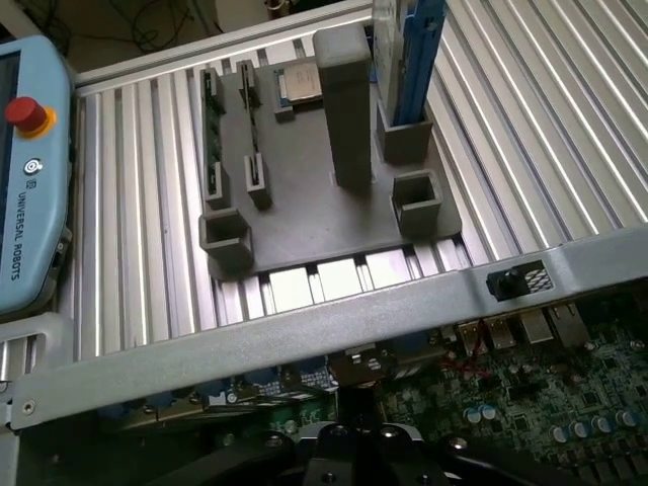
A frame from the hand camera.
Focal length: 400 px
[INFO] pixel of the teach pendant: (30,183)
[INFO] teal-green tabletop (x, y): No teal-green tabletop in view.
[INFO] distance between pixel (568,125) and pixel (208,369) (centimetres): 37.1
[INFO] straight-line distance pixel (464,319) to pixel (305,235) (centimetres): 21.7
